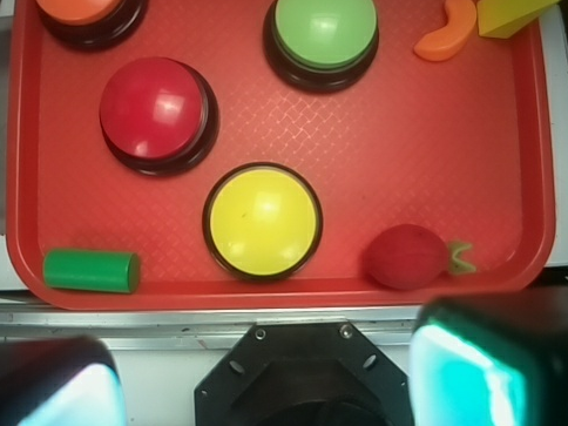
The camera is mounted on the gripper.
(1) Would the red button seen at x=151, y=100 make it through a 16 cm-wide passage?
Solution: yes
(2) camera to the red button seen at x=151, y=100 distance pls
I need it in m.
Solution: 0.252 m
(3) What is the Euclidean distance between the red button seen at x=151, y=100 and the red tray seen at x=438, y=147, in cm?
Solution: 21.2 cm
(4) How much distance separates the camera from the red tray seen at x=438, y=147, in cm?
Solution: 29.4 cm
